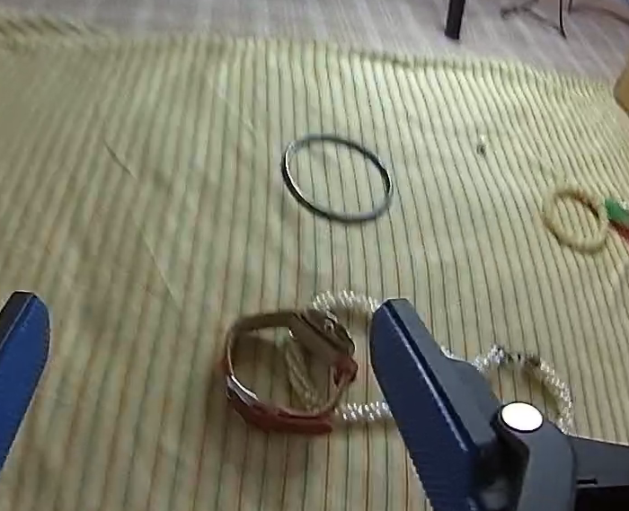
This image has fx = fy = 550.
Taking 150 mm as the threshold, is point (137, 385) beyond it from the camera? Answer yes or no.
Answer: Yes
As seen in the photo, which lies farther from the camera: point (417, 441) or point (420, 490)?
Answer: Point (420, 490)
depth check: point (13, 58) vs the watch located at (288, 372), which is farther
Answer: Point (13, 58)
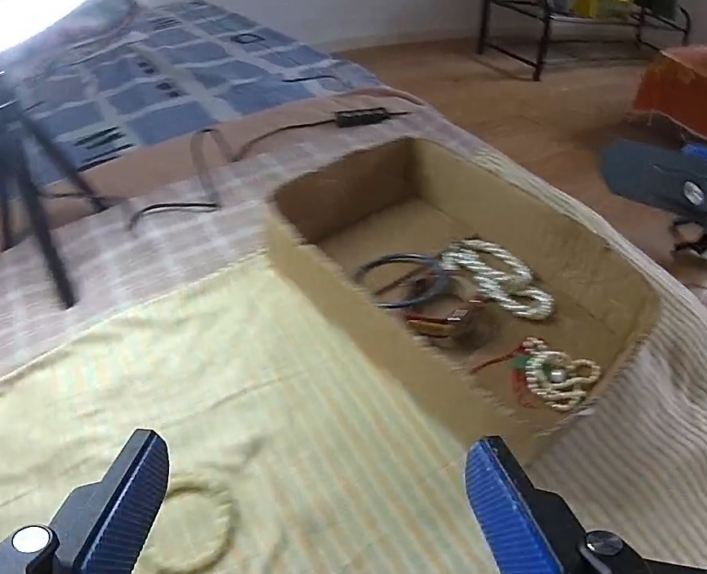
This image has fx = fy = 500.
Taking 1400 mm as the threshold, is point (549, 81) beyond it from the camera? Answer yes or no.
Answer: Yes
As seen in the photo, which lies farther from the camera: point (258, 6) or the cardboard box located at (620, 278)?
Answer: Point (258, 6)
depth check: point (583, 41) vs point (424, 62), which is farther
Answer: Point (583, 41)
